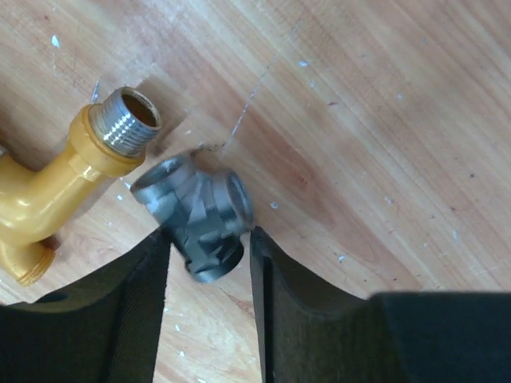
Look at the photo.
Quick check: width of the short grey fitting at (196, 201)? Answer in m. About 0.034 meters.
Estimate how far from the lens the stubby silver threaded metal fitting at (125, 116) is. Answer in m. I'd say 0.110 meters.
What's the distance between the stubby silver threaded metal fitting at (125, 116) and the short grey fitting at (196, 201)? Answer in m. That's roughly 0.037 meters.
